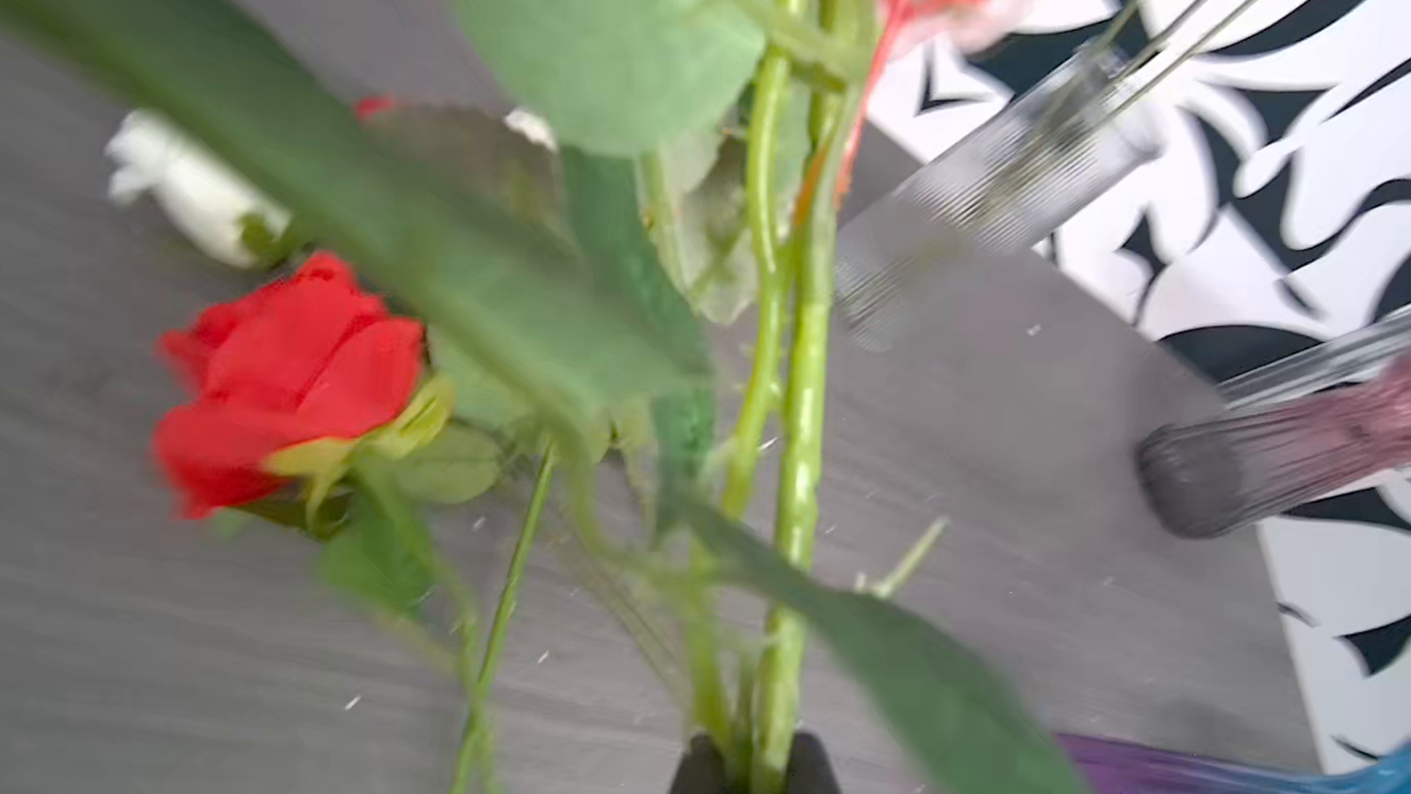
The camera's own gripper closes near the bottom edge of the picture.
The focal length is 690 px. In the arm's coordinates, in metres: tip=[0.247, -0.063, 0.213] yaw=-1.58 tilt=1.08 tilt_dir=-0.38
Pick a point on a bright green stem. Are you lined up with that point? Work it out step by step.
Bright green stem: at (480, 752)
Where the gripper would land if it went straight down: (415, 789)
Error right in the picture: about 0.019 m
Error up in the picture: about 0.011 m
Picture right, in the arm's axes = (cos(yaw), sin(yaw)) = (cos(-1.58), sin(-1.58)) = (-0.009, -1.000)
Picture up, in the arm's axes = (-sin(yaw), cos(yaw)) = (1.000, -0.009)
Move = error right * picture right + error up * picture up = 0.019 * (-0.009, -1.000) + 0.011 * (1.000, -0.009) = (0.011, -0.019) m
Target = tip + move = (0.247, -0.063) + (0.011, -0.019) = (0.258, -0.082) m
Distance to move = sqrt(0.011^2 + (-0.019)^2) = 0.022 m
Lined up (within 0.02 m)? 0.022 >= 0.02, so no
